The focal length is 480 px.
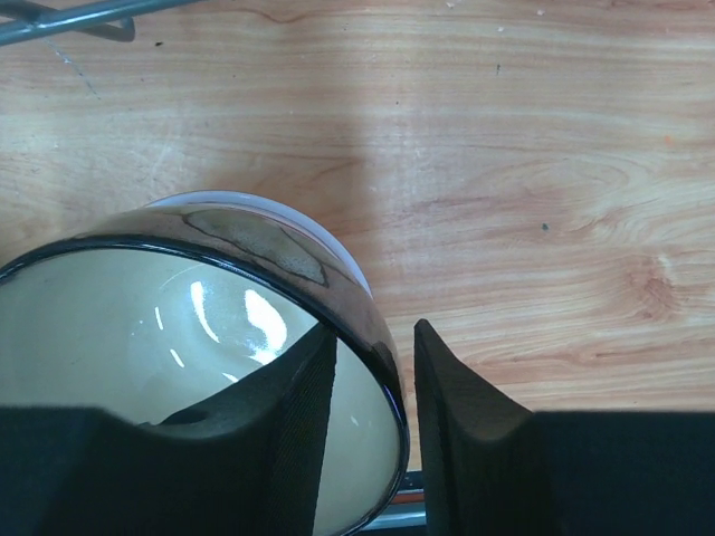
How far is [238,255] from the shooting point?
0.376ft

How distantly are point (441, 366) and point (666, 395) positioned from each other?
0.253 m

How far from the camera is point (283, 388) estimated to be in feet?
0.299

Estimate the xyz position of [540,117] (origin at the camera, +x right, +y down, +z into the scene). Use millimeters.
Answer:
(88, -72, 223)

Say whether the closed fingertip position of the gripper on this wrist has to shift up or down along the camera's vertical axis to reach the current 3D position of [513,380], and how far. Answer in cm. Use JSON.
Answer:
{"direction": "down", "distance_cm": 4.6}

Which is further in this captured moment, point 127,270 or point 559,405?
point 559,405

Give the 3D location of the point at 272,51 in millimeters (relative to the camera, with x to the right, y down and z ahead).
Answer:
(-37, -94, 212)

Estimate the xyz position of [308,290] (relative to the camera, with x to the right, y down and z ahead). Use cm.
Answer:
(-1.2, 0.6, 11.8)

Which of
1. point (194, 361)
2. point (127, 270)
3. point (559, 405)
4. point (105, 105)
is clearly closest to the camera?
point (127, 270)

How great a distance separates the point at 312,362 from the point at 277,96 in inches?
5.89

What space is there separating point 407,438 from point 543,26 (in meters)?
0.188

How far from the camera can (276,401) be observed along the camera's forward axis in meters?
0.084

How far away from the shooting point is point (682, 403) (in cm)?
28.3

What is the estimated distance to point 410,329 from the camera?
25.9 centimetres

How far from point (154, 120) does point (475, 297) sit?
17.7 centimetres

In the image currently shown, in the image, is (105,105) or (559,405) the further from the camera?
(559,405)

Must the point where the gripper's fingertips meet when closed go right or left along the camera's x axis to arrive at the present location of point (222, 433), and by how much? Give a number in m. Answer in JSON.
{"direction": "left", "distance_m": 0.021}

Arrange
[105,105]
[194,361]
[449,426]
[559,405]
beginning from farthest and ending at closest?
[559,405], [105,105], [194,361], [449,426]

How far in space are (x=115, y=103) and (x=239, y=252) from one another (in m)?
0.145

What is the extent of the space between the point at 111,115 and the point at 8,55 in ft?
0.144

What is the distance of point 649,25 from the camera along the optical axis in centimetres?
21.0

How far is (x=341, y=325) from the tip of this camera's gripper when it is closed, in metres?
0.034

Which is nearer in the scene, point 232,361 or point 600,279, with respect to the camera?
point 232,361

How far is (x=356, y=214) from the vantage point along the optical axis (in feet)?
0.777

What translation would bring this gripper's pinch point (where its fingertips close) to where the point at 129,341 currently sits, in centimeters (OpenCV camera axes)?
(-8.6, 0.7, 2.8)

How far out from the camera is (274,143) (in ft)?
0.737

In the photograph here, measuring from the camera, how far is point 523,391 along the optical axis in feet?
0.903
